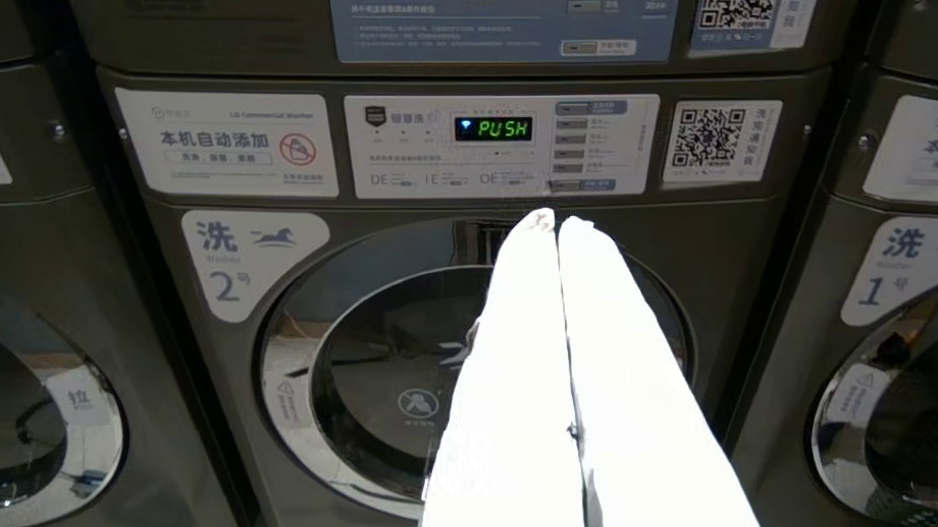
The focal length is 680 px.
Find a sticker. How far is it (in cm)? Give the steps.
Position in the image: (229, 144)
Edge pixels: (132, 140), (331, 146)
Size in the image = √((331 - 132)² + (146 - 140)²) = 199 px
True size ≈ 18.1 cm
Distance from the camera = focal length × true size / size in the image = 680 × 18.1 / 199 = 61.8 cm
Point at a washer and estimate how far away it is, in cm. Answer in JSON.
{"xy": [39, 492], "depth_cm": 93.4}
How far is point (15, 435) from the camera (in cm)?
88.4
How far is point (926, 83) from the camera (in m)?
0.594
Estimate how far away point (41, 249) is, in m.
0.696
